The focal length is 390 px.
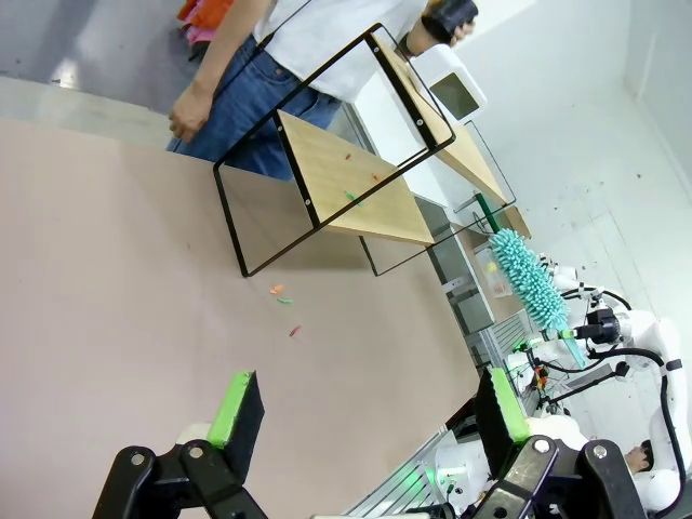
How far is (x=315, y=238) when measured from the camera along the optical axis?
2.538ft

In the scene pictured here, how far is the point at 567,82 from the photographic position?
8.856ft

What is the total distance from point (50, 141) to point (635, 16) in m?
3.528

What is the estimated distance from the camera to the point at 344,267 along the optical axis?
0.812m

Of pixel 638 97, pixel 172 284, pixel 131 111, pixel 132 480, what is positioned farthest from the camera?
pixel 638 97

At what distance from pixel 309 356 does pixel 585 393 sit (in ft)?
11.546

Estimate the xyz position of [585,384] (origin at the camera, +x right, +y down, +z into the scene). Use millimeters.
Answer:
(1503, 747, 2062)

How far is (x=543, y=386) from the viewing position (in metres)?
2.185

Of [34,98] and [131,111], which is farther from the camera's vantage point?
[131,111]

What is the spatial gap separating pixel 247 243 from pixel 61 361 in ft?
1.158

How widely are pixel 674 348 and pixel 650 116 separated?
3.150m

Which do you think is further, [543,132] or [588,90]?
[543,132]

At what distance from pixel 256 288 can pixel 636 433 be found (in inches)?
152.09

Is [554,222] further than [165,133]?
Yes

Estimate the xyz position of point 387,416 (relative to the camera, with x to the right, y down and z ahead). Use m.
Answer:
(0.078, 0.283, 0.694)

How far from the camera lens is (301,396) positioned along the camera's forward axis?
1.825 feet

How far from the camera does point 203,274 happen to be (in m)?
0.514

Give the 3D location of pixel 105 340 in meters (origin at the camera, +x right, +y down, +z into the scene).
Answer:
(-0.259, 0.080, 0.362)

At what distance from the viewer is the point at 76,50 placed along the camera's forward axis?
1.322 metres

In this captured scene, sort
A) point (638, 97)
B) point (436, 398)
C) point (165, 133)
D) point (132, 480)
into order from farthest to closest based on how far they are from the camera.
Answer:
point (638, 97), point (165, 133), point (436, 398), point (132, 480)

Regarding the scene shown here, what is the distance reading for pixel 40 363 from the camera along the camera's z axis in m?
0.291

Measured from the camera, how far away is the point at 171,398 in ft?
1.294

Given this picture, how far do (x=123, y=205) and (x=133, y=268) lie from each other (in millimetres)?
90
